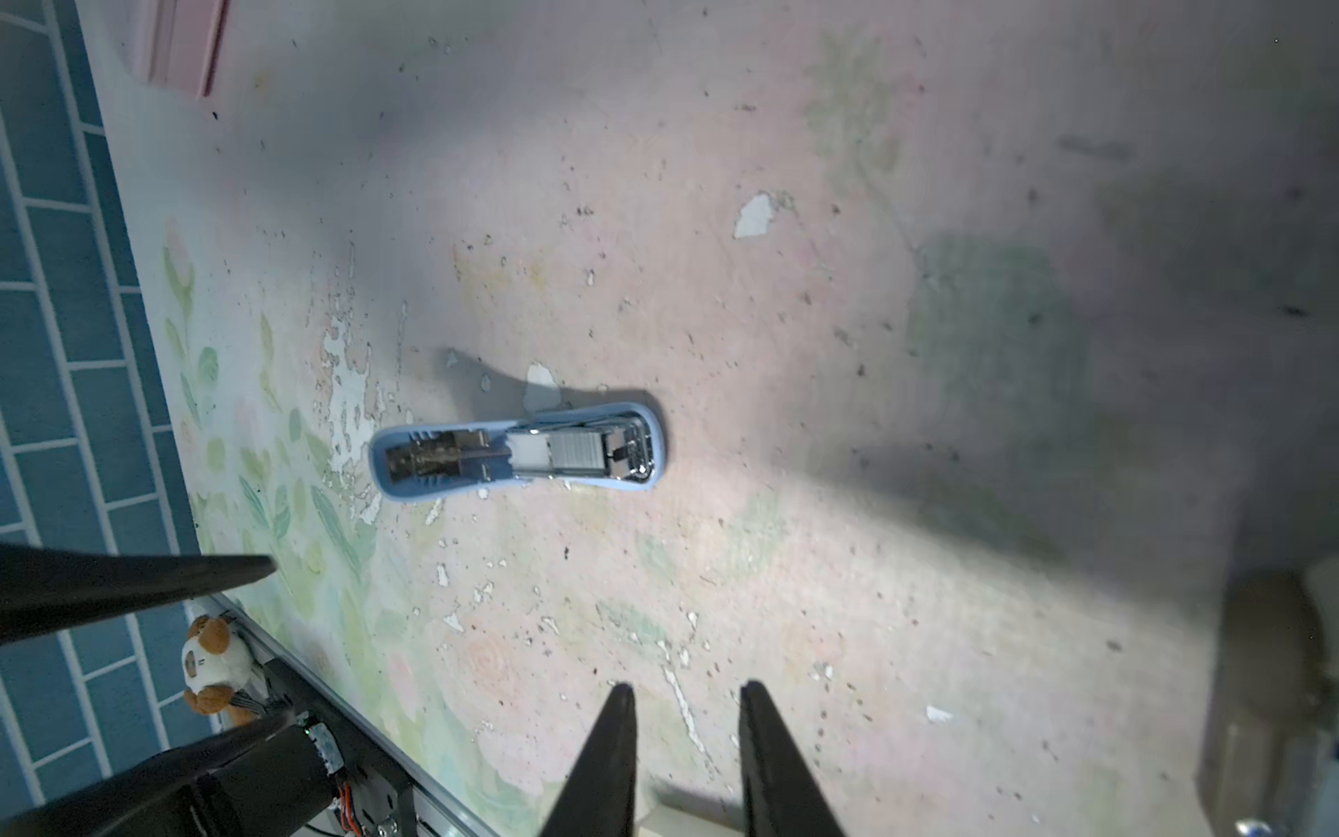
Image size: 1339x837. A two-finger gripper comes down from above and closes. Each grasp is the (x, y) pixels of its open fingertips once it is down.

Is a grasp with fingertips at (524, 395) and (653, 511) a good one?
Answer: No

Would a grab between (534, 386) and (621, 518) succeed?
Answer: No

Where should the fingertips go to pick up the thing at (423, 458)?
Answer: [[421, 405], [538, 506]]

